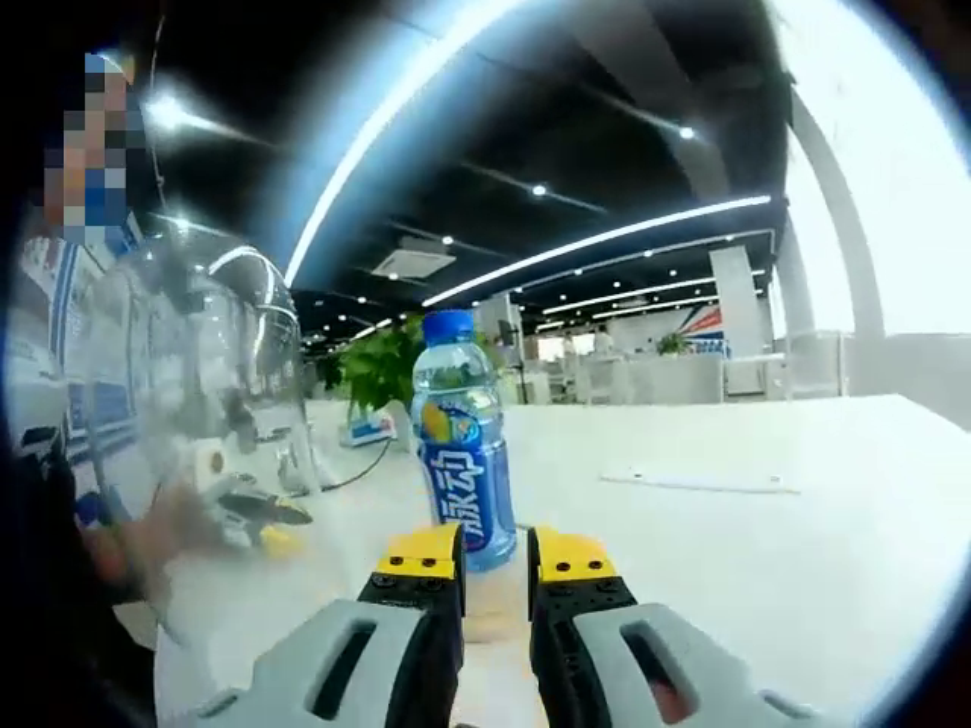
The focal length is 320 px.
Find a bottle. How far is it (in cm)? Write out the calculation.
Position in the image: (460, 440)
Endpoints: (417, 449), (503, 433)
Apparent size = sqrt((503 - 417)**2 + (449 - 433)**2) = 87 px
True size ~ 6.4 cm
Depth = focal length * true size / apparent size = 320 * 6.4 / 87 = 23.5 cm
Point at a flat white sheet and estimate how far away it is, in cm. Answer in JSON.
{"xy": [698, 483], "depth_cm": 35.0}
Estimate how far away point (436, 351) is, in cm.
23.0
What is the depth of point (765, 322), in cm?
405.1
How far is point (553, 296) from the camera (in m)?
5.179
